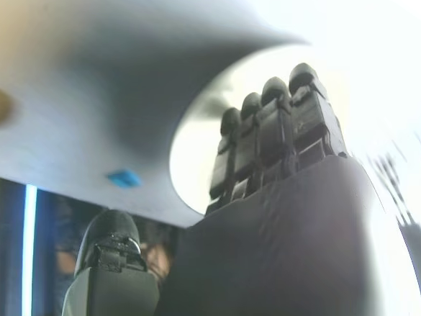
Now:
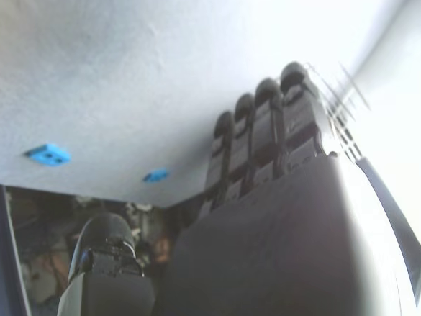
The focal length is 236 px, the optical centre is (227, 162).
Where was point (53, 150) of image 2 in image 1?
[130, 175]
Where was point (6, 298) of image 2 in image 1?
[44, 301]
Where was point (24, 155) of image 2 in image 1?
[104, 176]
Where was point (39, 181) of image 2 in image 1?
[105, 198]
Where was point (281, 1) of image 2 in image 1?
[375, 71]
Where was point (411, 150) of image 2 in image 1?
out of view
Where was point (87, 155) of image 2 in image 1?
[153, 181]
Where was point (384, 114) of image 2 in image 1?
out of view
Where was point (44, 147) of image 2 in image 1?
[124, 172]
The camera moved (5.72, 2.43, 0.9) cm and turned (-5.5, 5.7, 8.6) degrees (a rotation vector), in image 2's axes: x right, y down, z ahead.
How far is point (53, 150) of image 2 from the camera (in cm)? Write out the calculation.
Match in image 1: (130, 175)
Lens distortion: small
With the camera's turn undone = (130, 175) rotated by (5.5, -5.7, -8.6) degrees = (103, 169)
Disparity in x = 103 - 53 = 50 px
Pixels from centre = 103 - 227 = -124 px
Depth = (focal length * move right - pixels from centre * move ahead) / disparity = (236 * 5.72 - (-124) * 0.9) / 50 = (1349.92 - (-111.6)) / 50 = 1461.52 / 50 = 29.2 cm
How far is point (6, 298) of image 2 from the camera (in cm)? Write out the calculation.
Match in image 1: (44, 301)
Lens distortion: too large to triangulate
Depth: about 42.4 cm
